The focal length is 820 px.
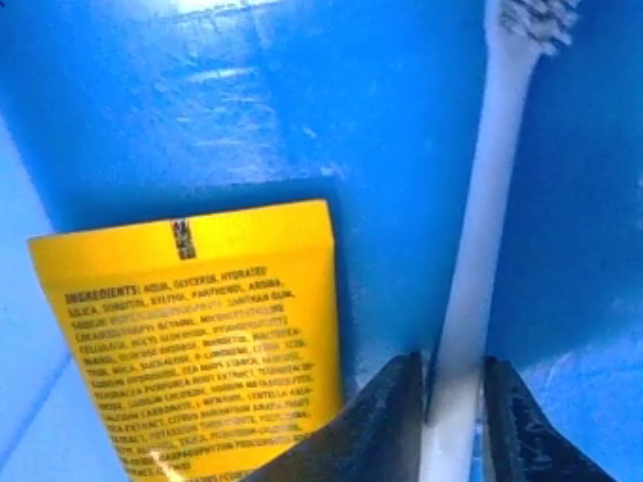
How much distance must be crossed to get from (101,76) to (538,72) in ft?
0.214

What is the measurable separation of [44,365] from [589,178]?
91 mm

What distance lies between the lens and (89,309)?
0.453 feet

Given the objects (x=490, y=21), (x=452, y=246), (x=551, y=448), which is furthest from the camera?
(x=452, y=246)

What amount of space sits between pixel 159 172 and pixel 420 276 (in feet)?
0.149

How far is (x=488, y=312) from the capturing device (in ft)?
0.469

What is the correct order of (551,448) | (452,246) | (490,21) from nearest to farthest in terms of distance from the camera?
(551,448) → (490,21) → (452,246)

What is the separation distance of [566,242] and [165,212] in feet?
0.218

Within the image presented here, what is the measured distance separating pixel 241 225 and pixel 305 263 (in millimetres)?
12

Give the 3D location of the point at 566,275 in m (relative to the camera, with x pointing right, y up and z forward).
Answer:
(0.043, -0.006, 0.138)

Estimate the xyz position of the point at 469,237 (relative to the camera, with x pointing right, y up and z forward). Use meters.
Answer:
(0.024, 0.001, 0.133)

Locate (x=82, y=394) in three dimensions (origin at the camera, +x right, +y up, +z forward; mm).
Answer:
(-39, -26, 144)

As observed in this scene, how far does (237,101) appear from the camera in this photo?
0.426ft

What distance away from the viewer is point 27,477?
12.7cm

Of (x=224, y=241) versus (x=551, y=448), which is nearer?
(x=551, y=448)

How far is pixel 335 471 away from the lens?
0.297ft

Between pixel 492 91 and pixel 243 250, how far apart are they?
4.6 cm

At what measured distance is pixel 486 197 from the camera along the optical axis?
12.9 centimetres

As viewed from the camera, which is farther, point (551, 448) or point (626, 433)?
point (626, 433)

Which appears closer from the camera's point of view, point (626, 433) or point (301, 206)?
point (301, 206)

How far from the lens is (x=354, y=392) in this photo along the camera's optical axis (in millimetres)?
151

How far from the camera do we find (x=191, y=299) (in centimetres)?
13.7

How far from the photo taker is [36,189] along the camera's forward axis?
14.0 centimetres
